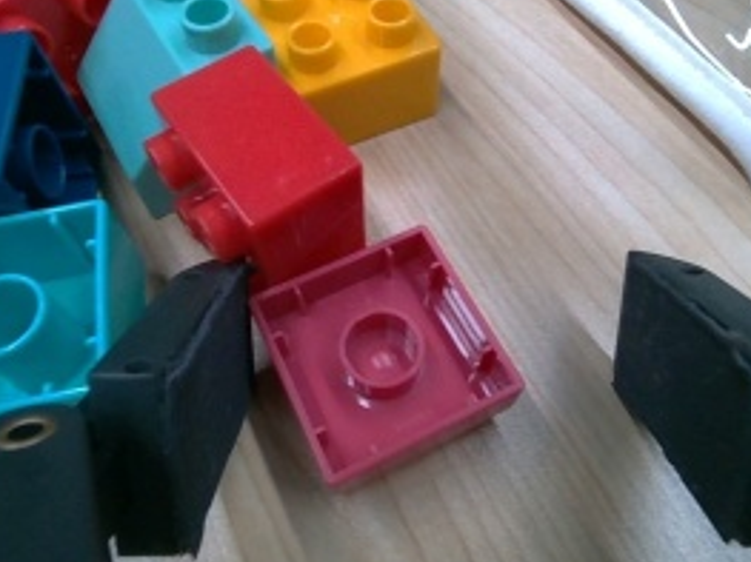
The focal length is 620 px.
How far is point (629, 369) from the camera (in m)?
0.086
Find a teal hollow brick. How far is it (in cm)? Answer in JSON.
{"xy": [178, 21], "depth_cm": 10.9}
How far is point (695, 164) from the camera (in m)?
0.128
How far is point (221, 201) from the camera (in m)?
0.089
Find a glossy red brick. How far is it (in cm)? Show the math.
Location: (252, 161)
Opposite edges: (206, 69), (310, 265)
Size in the image = √((310 - 206)² + (265 - 69)²) = 222 px
True size ≈ 3.6 cm
Distance from the camera = focal length × true size / size in the image = 620 × 3.6 / 222 = 10.1 cm
